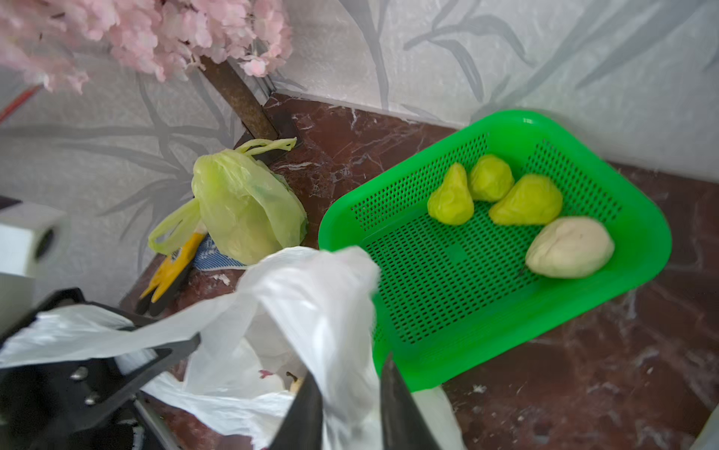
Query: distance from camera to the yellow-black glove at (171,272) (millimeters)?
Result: 522
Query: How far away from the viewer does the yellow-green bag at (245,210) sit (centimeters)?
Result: 42
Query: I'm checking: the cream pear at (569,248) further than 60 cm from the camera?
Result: no
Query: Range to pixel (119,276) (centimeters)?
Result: 62
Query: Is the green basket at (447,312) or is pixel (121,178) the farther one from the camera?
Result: pixel (121,178)
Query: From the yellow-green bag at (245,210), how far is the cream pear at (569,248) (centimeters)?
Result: 46
